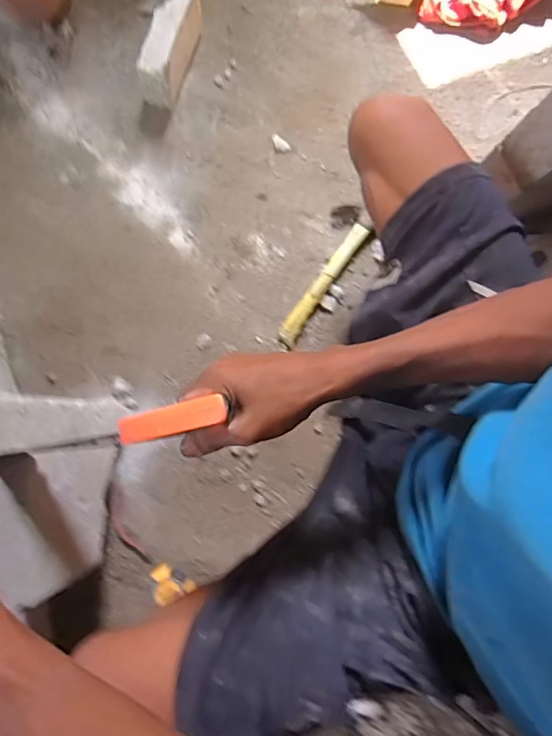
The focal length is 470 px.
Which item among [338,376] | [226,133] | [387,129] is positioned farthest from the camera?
[226,133]

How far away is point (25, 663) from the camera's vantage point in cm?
27.9

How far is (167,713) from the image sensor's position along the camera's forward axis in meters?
0.411

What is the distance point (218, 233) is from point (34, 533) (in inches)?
20.43

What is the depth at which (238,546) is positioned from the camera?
71.9 cm

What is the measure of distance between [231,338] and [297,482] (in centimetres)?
24.4

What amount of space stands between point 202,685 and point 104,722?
0.183 metres

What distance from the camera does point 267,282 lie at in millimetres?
773

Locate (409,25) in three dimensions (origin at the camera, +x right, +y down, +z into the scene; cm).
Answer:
(25.2, -64.9, 84.5)

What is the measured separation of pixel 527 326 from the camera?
1.166ft

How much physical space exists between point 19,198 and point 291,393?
0.676 meters

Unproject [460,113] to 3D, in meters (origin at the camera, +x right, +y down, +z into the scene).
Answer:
(0.336, -0.469, 0.844)

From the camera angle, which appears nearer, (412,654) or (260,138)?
(412,654)

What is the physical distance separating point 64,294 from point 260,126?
1.499 feet

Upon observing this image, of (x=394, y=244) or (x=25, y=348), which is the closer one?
(x=394, y=244)

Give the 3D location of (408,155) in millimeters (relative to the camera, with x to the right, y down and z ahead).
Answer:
(149, -244, 524)

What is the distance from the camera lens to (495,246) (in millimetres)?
499

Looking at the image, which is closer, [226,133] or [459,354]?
[459,354]

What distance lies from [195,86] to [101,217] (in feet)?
0.994

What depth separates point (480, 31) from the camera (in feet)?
2.789

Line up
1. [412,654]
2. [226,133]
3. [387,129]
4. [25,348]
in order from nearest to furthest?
1. [412,654]
2. [387,129]
3. [25,348]
4. [226,133]

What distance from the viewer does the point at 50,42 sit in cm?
77.6

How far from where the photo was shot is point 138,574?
27.75 inches
